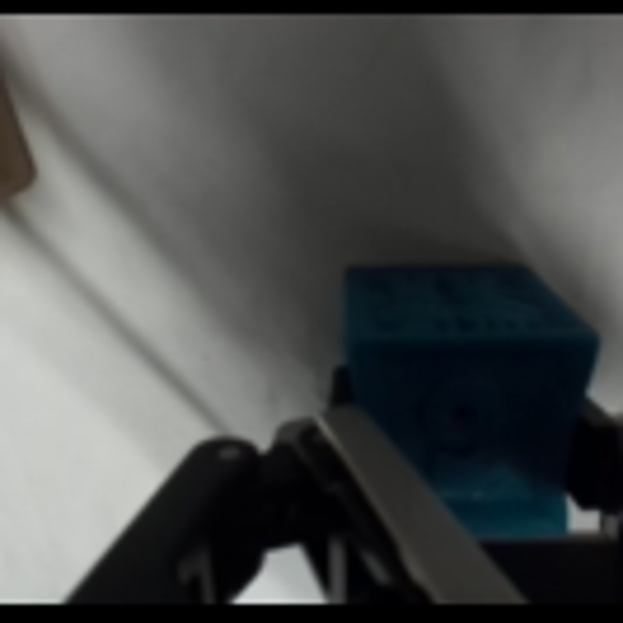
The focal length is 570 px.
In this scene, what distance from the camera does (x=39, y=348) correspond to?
0.599 feet

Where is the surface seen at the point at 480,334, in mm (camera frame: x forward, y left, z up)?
(120, -36, -5)

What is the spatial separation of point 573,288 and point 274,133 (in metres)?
0.099

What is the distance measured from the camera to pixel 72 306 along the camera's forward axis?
17.7cm

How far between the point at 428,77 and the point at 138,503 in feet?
0.550

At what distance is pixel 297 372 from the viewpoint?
0.594 ft

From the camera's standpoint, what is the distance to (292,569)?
0.208 meters

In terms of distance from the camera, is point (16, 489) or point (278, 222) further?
point (16, 489)

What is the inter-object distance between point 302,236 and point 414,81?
0.052 metres

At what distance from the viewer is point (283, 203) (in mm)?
163

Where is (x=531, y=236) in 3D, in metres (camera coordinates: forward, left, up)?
(0.163, -0.064, 0.022)

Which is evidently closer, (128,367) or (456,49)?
(456,49)

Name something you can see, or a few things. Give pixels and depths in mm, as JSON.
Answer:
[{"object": "white table", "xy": [91, 395], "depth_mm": 187}, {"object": "blue cube", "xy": [466, 400], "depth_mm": 123}]

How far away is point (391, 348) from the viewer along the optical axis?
4.72 inches

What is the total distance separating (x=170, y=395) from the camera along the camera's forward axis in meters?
0.186

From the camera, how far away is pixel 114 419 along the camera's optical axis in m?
0.190

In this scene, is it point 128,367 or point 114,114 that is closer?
point 114,114

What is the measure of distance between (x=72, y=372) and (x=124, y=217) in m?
0.055
